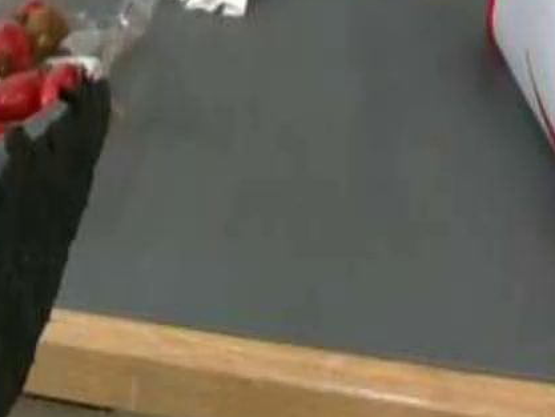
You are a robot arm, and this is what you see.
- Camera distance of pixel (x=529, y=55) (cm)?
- Around 32.8 cm
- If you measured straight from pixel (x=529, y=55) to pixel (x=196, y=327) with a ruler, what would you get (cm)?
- Around 20.0 cm
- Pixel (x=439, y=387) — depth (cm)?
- Around 24.9 cm
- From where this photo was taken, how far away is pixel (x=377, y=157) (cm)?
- Around 35.7 cm
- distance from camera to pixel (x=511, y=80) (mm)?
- Around 436 mm
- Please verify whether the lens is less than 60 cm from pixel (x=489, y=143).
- Yes
